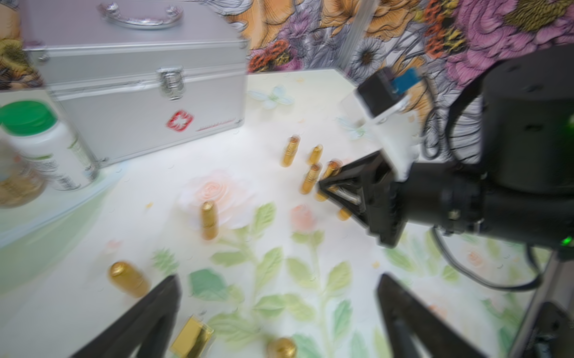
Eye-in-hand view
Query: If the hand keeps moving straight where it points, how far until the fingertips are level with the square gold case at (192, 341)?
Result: 2.3cm
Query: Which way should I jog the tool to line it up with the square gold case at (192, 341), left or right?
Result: Left
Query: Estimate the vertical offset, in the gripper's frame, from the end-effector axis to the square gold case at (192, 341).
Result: 9.4cm down
